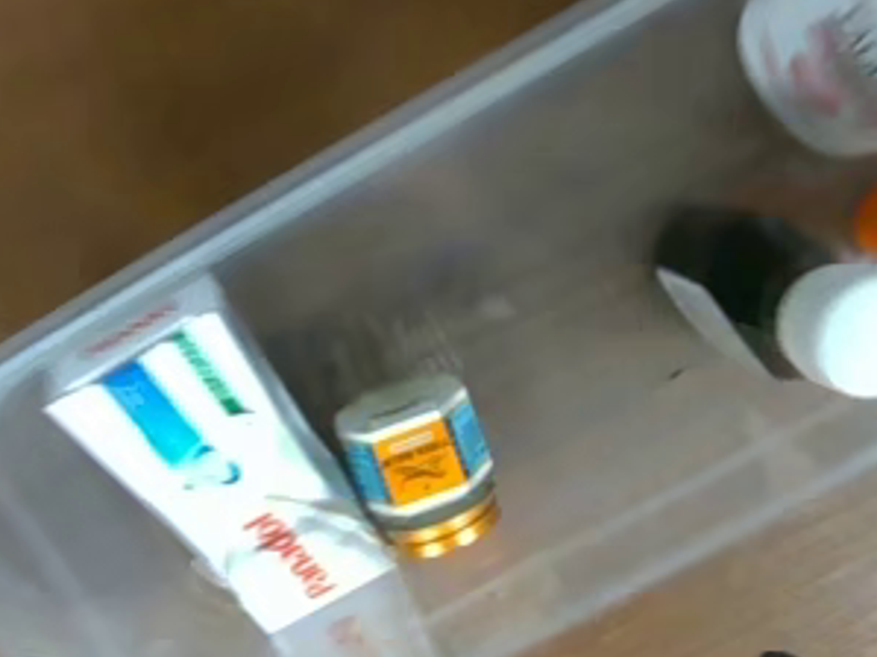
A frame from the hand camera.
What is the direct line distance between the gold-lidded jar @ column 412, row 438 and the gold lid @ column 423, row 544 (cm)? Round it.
approx. 4 centimeters

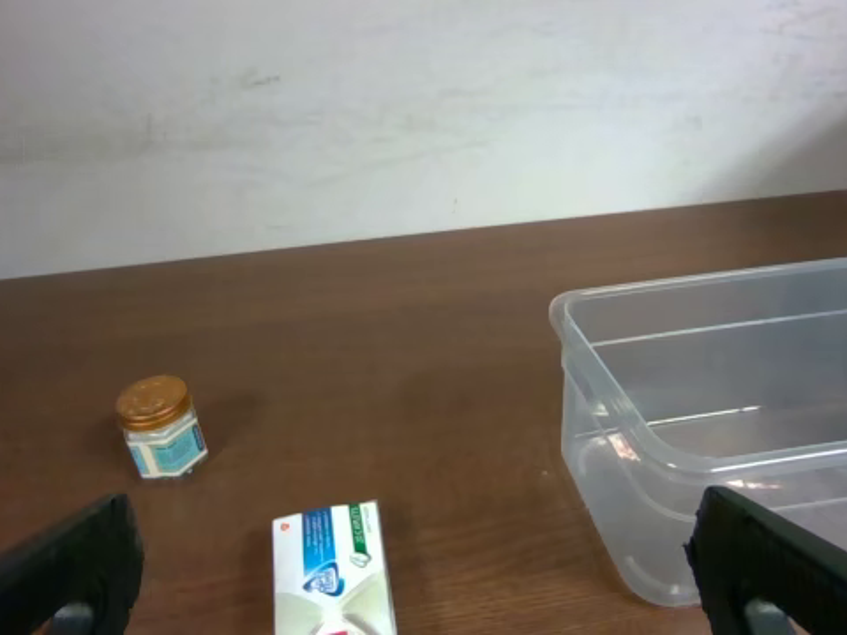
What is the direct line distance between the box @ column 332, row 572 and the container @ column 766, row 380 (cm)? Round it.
approx. 28 centimeters

